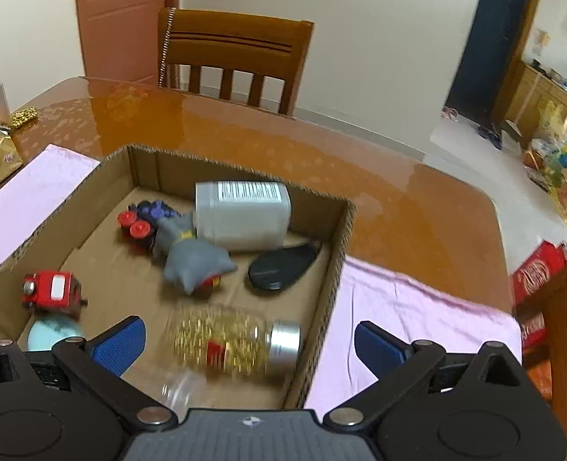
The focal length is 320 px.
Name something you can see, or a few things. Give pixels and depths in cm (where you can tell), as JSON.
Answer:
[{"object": "white plastic bottle", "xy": [243, 215], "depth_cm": 28.2}, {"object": "dark toy train", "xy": [142, 222], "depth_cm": 28.5}, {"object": "grey elephant toy", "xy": [192, 261], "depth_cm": 25.3}, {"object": "open cardboard box", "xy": [323, 318], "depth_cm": 21.4}, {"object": "black oval case", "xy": [284, 268], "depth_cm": 30.0}, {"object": "clear jar", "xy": [181, 390]}]

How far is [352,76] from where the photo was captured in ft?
5.863

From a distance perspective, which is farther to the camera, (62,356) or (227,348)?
(227,348)

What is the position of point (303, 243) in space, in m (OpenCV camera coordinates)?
(0.020, 0.012, 0.322)

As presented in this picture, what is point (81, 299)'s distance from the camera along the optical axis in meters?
0.242

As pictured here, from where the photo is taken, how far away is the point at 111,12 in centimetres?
125.1

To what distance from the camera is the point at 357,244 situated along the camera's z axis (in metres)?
0.368

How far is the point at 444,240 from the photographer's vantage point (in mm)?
398

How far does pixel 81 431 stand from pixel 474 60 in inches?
151.06

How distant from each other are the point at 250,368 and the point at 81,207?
22.2 centimetres

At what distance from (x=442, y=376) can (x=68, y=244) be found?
0.319 m

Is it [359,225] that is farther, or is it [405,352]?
[359,225]

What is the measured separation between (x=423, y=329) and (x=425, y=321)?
1.0cm

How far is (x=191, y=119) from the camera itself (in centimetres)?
50.2

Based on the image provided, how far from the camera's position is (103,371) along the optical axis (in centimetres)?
6.6

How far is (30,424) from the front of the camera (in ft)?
0.130

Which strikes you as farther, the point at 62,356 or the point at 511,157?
the point at 511,157

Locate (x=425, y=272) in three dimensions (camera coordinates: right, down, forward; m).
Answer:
(0.167, 0.047, 0.355)
